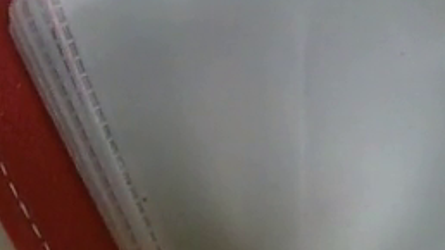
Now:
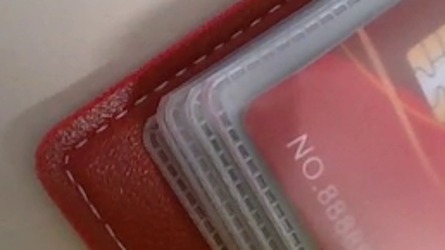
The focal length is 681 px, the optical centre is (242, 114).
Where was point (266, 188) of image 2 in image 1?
moved
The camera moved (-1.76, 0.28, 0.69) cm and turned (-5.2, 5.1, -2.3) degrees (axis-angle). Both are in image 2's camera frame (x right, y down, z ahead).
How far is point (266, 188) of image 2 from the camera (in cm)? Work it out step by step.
Same point in image 1: it moved, so can't triangulate
Estimated depth ≈ 7.8 cm
